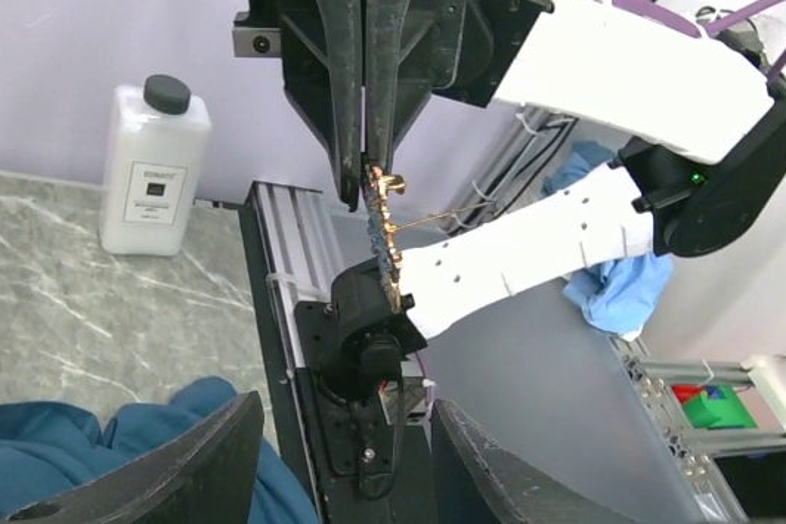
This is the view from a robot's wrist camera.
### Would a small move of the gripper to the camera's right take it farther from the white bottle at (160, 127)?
Yes.

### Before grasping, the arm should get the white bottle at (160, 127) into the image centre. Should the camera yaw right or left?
Left.

